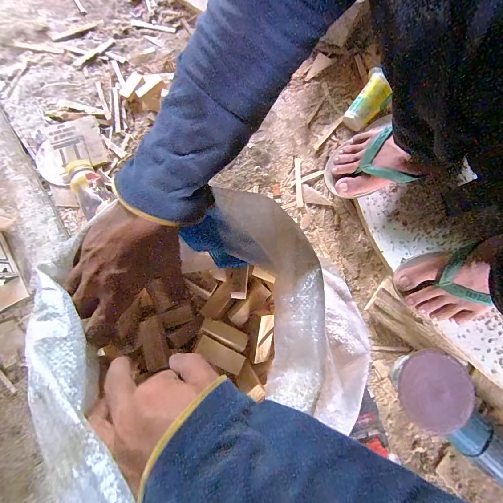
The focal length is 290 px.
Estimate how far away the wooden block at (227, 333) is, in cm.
31.7
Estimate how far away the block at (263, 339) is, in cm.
31.9
